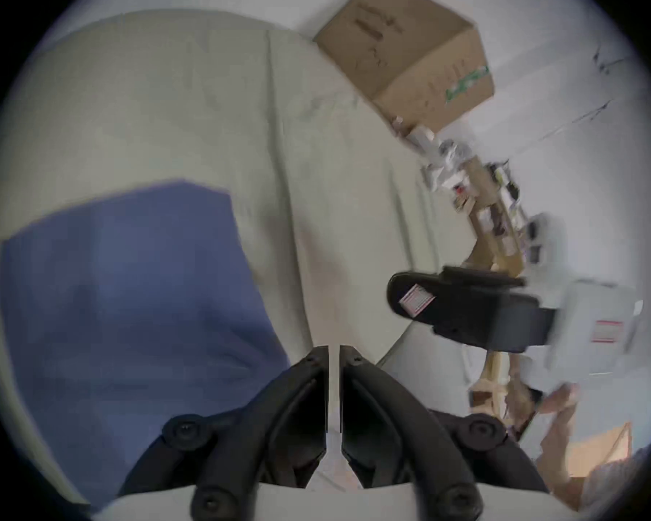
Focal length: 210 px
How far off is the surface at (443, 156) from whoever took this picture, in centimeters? 70.1
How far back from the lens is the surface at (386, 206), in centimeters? 35.5
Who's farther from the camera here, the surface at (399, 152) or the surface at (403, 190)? surface at (399, 152)
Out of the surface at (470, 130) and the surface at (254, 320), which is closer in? surface at (254, 320)
